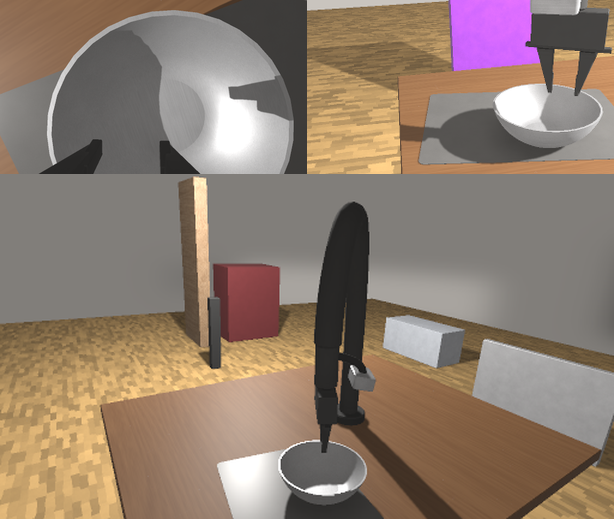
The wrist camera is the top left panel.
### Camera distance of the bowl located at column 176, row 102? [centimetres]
Approximately 20.6 centimetres

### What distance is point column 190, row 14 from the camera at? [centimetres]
Approximately 14.8 centimetres

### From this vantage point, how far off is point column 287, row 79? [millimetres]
Approximately 208 millimetres

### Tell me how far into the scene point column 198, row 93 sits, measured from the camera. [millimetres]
Approximately 205 millimetres

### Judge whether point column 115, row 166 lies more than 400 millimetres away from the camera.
Nope

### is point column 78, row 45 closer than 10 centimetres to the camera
Nope

